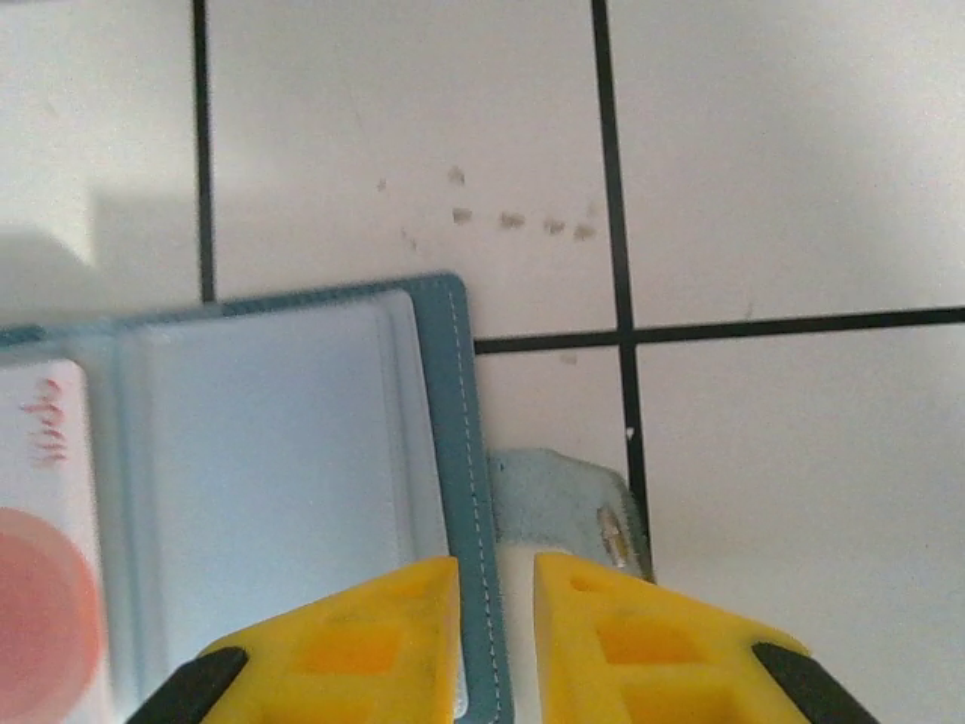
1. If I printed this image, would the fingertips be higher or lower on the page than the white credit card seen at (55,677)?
higher
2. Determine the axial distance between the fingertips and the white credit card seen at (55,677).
roughly 19 mm
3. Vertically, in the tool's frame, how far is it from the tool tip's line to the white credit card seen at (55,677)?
48 mm down
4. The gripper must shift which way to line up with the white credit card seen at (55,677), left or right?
left
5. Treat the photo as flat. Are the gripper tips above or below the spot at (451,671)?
above
